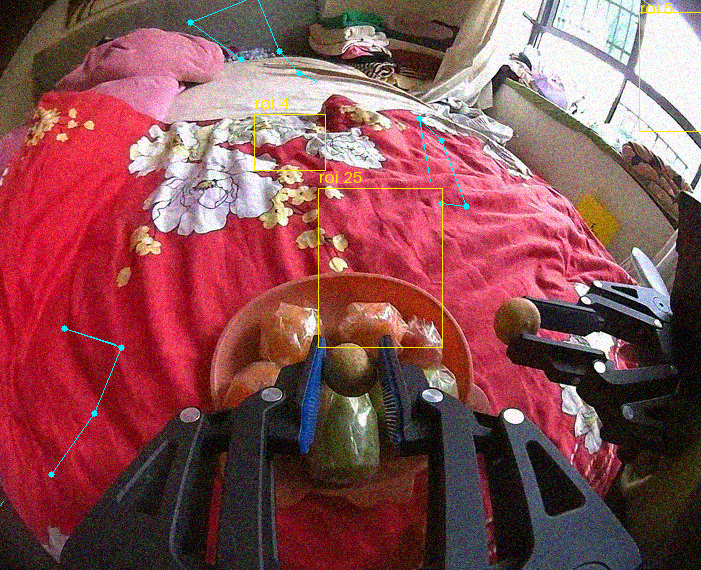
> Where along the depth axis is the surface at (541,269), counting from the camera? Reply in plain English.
Looks like 25.0 cm.
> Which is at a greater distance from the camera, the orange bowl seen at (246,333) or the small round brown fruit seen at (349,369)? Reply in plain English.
the orange bowl
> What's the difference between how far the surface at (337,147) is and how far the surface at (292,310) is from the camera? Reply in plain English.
That's about 16.2 cm.
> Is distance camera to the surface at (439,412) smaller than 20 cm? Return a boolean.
true
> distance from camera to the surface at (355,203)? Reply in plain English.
Depth: 24.5 cm.
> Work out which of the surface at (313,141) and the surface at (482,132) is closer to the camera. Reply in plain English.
The surface at (313,141) is in front.
